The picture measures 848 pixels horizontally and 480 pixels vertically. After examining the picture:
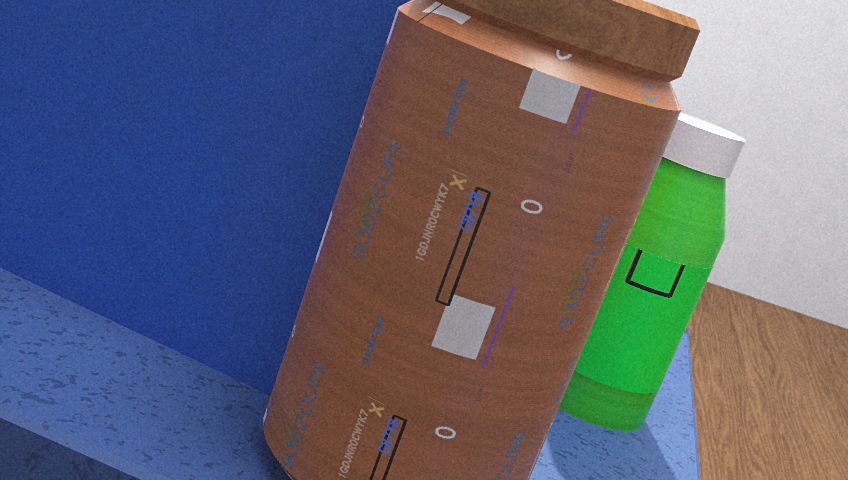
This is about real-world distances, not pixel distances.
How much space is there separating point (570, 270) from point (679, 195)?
12.2 centimetres

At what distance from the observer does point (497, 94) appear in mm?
223

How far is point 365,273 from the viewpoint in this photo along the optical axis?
0.242 metres

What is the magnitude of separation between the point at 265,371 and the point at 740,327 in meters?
2.835

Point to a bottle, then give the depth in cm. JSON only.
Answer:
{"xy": [656, 280], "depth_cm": 35.0}

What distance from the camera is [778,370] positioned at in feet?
8.883

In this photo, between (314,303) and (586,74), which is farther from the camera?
(314,303)

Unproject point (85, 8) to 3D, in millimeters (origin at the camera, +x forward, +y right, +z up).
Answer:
(302, -95, 65)

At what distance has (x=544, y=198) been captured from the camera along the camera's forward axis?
228 millimetres

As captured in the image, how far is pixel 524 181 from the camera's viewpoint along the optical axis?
227mm

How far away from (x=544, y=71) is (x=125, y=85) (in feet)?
0.447

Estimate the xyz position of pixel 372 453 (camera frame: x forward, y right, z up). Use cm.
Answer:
(24.6, -1.2, -4.9)

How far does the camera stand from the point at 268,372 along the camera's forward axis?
0.305 meters

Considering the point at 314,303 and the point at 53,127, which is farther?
the point at 53,127

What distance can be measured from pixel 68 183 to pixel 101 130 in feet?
0.065

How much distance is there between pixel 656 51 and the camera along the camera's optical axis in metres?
0.228

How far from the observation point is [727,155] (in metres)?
0.347
